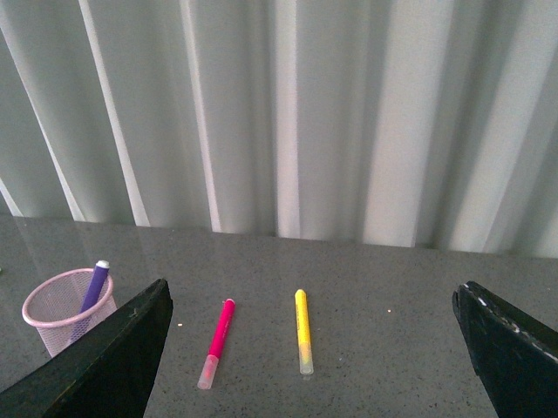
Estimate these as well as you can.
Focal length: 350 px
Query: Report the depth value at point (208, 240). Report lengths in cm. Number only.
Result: 65.7
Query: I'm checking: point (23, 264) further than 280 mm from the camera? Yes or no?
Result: Yes
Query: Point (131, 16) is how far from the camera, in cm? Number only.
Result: 52.4
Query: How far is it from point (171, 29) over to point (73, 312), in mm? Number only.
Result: 441
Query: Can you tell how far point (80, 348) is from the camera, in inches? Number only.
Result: 2.8
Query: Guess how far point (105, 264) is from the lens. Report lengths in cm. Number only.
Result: 40.1
